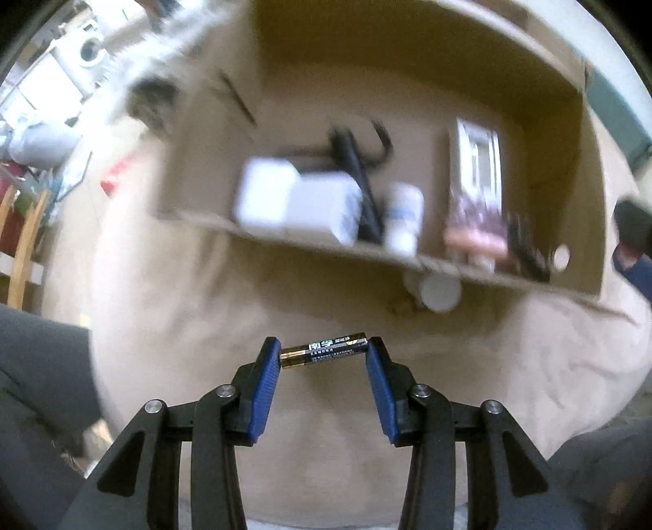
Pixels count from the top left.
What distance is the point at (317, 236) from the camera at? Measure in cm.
15.9 centimetres from the camera.
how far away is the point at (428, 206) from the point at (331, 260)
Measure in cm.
Around 9.1 centimetres, point to point.
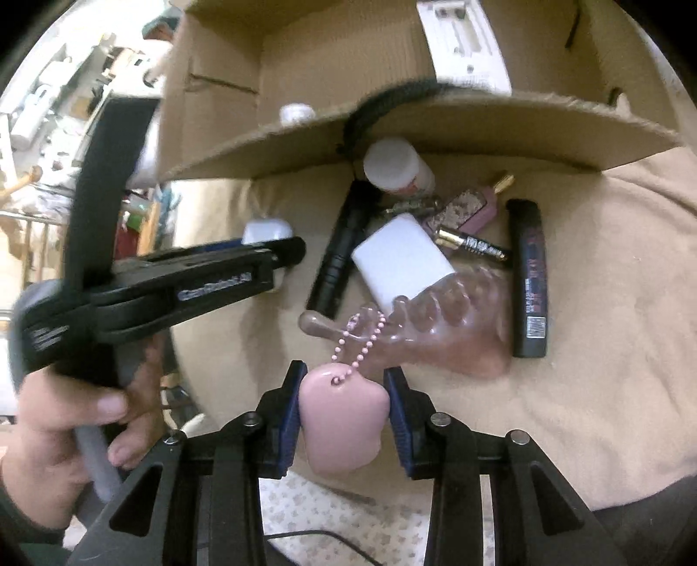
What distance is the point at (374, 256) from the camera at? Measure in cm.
13.2 centimetres from the camera.
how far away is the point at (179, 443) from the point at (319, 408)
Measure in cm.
Around 5.1 centimetres, point to point.
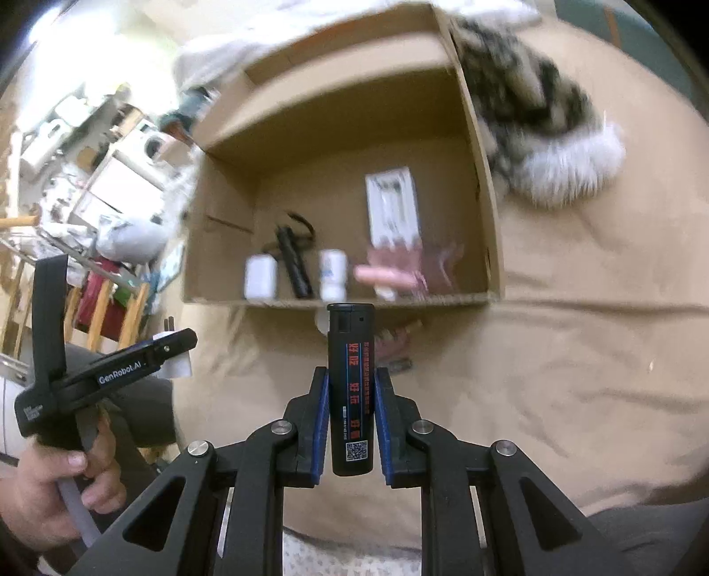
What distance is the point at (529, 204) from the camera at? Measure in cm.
22.2 centimetres from the camera.
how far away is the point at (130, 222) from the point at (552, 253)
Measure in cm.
Around 214.9 centimetres, point to point.
